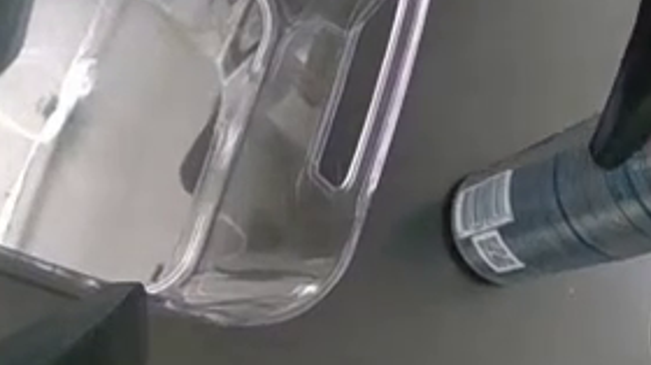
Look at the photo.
Prompt: Looking at this photo, what's the depth of pixel 247,254?
Response: 28.3 cm.

Prompt: How far is pixel 345,301 from me, looking through this camera?
Response: 30.1 cm.

Prompt: what is distance between pixel 263,52 and pixel 345,301
Response: 10.6 cm.

Prompt: Distance of pixel 212,36 from the lens?
Response: 30.2 cm.

